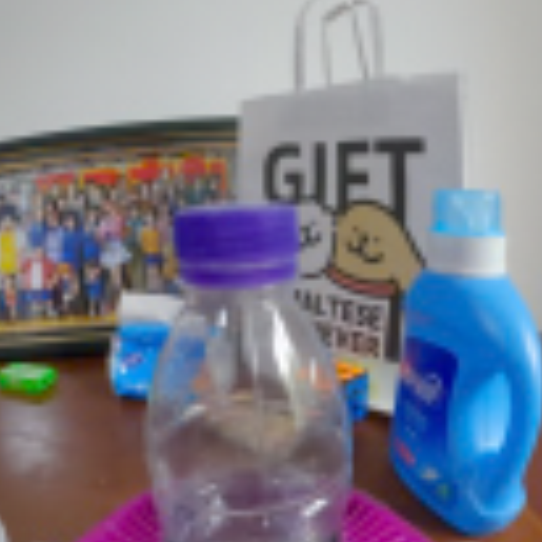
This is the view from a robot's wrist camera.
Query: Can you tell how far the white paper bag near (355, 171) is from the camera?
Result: 45.2 cm
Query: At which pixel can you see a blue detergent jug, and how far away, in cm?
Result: (465, 365), 27.4 cm
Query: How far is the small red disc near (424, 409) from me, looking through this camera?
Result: Small red disc not visible
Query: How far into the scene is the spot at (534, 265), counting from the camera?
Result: 87.7 cm
